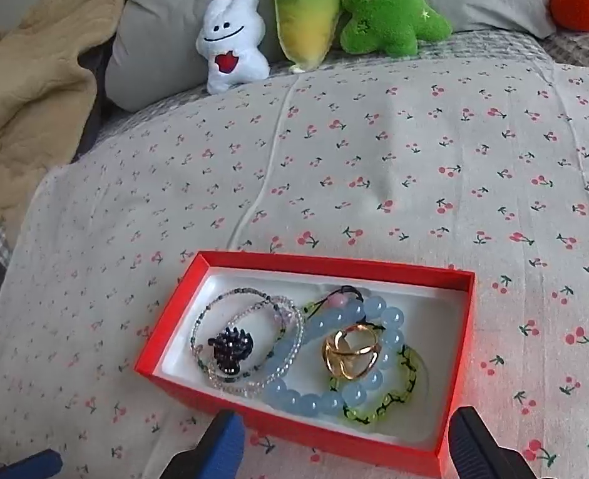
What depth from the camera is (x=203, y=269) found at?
0.261 metres

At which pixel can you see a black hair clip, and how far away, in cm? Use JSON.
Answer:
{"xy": [231, 352], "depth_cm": 20.2}

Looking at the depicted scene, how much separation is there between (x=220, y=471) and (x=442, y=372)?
115 millimetres

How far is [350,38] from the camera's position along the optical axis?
527mm

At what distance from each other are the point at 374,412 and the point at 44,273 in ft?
1.705

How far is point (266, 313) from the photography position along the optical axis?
0.224 m

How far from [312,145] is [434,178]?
0.132 m

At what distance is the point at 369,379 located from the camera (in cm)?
16.5

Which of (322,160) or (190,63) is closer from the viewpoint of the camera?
(322,160)

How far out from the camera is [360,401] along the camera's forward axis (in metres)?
0.163

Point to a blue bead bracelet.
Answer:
(312, 404)

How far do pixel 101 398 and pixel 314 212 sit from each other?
0.752 feet

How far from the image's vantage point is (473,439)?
80 millimetres

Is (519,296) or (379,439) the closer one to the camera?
(379,439)

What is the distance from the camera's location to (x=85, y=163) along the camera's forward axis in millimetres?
580

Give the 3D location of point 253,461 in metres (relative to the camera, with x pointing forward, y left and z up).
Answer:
(0.196, 0.028, -0.127)

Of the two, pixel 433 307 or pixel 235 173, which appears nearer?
pixel 433 307

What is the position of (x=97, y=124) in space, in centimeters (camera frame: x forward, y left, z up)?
(83.5, 48.3, 29.9)

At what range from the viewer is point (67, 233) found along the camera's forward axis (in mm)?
540

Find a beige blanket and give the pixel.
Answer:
(14, 126)
